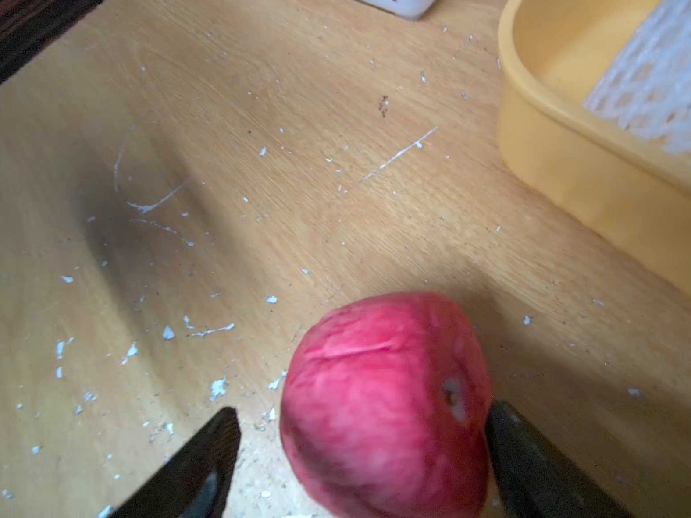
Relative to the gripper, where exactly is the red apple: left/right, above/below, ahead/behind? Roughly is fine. 7mm to the right, 20mm up, 10mm back.
